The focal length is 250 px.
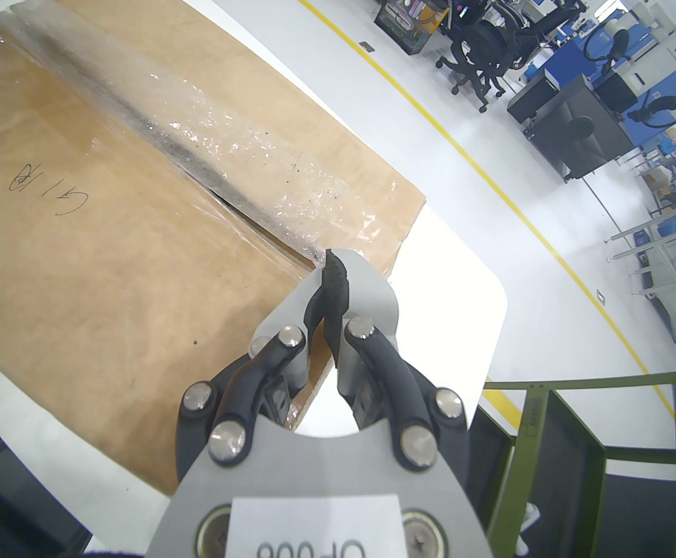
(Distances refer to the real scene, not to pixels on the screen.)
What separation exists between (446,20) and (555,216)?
7.992 ft

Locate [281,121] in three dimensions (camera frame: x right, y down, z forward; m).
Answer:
(-0.033, -0.109, 0.183)

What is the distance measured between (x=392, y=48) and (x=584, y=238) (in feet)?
8.297

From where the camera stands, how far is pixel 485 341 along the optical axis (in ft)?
1.335

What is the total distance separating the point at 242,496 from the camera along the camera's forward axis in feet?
0.165

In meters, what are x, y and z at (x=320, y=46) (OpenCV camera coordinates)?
(-0.038, -1.523, 1.646)

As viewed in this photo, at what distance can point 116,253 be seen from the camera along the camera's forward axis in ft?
0.375

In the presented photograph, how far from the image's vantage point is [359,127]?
147.8 centimetres

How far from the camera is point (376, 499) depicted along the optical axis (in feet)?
0.163

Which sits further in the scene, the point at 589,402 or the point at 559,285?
the point at 559,285

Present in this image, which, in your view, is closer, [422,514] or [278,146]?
[422,514]

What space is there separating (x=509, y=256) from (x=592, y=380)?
124.4 centimetres

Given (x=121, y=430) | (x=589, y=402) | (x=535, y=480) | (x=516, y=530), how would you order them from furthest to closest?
(x=589, y=402) → (x=535, y=480) → (x=516, y=530) → (x=121, y=430)

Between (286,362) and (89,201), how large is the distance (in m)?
0.124

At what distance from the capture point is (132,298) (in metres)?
0.111

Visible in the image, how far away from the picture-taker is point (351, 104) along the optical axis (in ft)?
5.031

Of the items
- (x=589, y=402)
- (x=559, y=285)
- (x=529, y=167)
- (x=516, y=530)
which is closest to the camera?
(x=516, y=530)

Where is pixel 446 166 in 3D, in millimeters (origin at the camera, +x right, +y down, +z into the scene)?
(819, -715, 1694)

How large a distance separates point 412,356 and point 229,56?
378 mm

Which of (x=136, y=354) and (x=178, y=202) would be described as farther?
(x=178, y=202)

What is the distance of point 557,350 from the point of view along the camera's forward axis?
1483mm

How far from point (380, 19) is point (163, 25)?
9.390ft

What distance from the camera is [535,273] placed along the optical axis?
1679 mm
